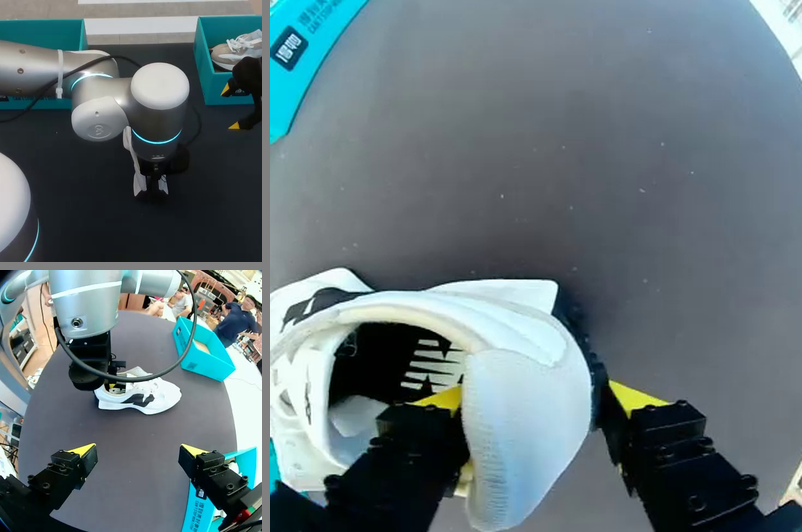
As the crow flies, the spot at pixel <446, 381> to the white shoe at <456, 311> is 6.0 cm.
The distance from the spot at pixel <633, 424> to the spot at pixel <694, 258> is 12.5 cm.
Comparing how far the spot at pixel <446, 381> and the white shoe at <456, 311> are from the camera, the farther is the spot at pixel <446, 381>.
